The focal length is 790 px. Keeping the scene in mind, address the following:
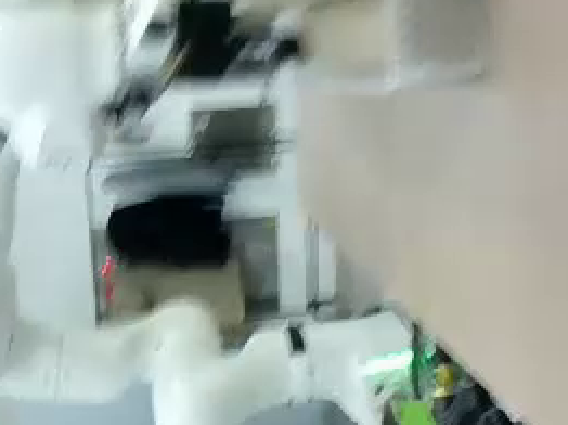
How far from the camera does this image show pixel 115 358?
1.070 meters

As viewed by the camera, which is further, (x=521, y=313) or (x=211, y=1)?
(x=211, y=1)

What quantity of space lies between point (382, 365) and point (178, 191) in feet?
10.893

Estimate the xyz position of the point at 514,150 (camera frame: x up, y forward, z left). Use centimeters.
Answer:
(3.9, 50.1, -15.2)

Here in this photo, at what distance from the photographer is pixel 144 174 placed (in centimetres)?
427.8

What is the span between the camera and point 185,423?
3.366ft

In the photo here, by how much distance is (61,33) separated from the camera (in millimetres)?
656

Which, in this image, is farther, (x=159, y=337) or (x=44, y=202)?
(x=44, y=202)

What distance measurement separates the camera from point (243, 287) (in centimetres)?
444.4

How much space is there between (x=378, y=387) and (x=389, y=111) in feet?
1.561

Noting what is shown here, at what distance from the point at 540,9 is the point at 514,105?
2.83 inches

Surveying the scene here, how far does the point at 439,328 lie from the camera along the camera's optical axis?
0.665m

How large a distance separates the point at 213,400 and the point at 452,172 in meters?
0.557

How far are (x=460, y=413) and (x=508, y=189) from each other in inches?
18.53

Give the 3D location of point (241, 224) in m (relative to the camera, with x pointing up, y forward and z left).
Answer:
(-0.067, 4.388, 0.233)

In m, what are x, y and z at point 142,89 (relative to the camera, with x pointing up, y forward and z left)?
(0.112, 0.700, 0.128)

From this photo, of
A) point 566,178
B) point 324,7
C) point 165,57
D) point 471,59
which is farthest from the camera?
point 165,57

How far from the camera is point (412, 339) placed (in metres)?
1.105

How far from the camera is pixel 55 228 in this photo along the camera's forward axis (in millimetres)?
4292

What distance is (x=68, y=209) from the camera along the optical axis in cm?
428.2

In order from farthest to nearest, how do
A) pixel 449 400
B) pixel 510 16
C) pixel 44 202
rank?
1. pixel 44 202
2. pixel 449 400
3. pixel 510 16

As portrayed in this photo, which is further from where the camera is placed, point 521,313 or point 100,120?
point 100,120

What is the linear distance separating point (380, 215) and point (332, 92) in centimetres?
23.2
